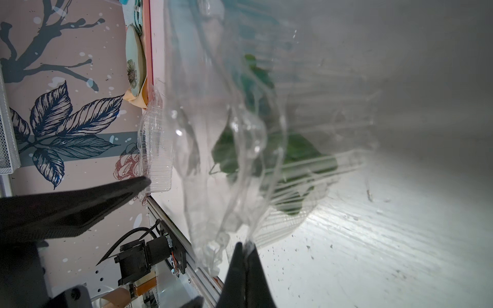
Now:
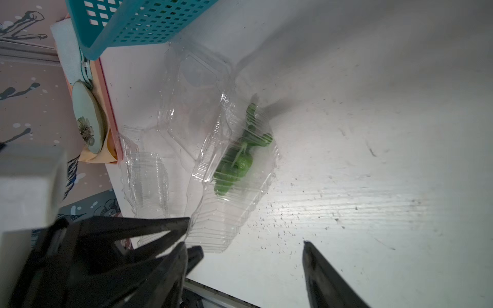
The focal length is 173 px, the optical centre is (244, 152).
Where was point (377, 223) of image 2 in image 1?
[348, 273]
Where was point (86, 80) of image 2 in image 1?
[137, 25]
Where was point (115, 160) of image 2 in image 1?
[146, 107]
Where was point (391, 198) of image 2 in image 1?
[373, 255]
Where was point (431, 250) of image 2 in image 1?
out of view
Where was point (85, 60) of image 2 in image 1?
[139, 4]
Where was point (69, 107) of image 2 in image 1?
[124, 48]
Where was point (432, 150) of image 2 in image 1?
[445, 225]
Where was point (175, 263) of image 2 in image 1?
on the gripper
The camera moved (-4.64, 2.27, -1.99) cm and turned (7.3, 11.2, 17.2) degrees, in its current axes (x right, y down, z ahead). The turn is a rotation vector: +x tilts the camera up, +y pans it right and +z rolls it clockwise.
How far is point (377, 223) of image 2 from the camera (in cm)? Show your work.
Match in image 1: (348, 273)
Lens distortion: small, but non-square pixels can throw off triangulation
Depth by eye ≈ 17.4 cm
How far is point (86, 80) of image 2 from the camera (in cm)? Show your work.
Match in image 1: (137, 25)
Lens distortion: small, but non-square pixels can throw off triangulation
Depth by eye ≈ 46.6 cm
